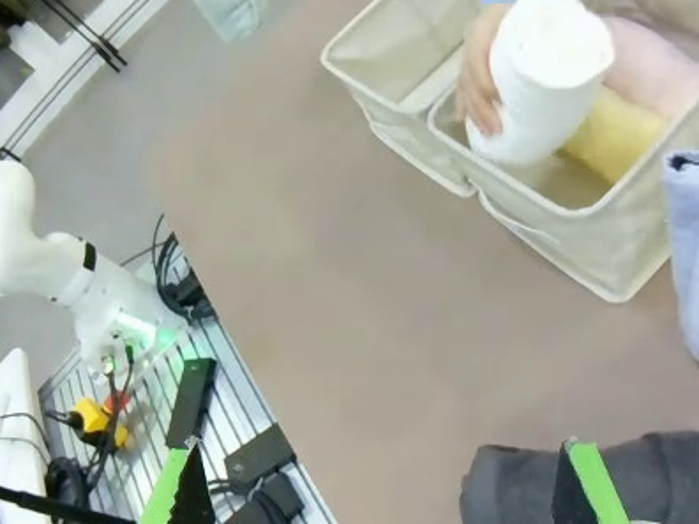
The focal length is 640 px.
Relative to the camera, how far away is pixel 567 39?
1.442 ft

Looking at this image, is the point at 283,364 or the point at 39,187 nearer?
the point at 283,364

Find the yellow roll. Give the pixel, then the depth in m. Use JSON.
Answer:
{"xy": [613, 131], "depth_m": 0.548}

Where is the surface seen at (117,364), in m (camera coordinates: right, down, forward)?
(-0.403, 0.175, 1.054)

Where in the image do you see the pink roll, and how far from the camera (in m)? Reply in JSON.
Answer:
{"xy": [662, 62], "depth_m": 0.561}

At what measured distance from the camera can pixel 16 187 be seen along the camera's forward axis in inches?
35.22

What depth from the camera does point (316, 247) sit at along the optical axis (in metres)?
0.80

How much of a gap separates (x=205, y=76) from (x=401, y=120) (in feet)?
8.77

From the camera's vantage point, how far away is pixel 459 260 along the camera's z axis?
2.208 ft

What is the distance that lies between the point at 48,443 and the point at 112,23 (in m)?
3.52

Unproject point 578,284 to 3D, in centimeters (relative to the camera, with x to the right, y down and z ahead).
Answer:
(21.7, 2.1, 58.3)

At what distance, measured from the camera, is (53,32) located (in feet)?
12.31

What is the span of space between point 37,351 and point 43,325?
0.15 meters

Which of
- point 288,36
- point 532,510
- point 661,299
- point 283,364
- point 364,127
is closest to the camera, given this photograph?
point 532,510

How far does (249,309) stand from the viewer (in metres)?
0.81

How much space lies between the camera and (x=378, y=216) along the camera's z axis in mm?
768

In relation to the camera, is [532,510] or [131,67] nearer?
[532,510]

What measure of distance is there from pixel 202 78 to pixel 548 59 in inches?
114.48

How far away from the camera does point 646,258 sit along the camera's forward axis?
0.52 m
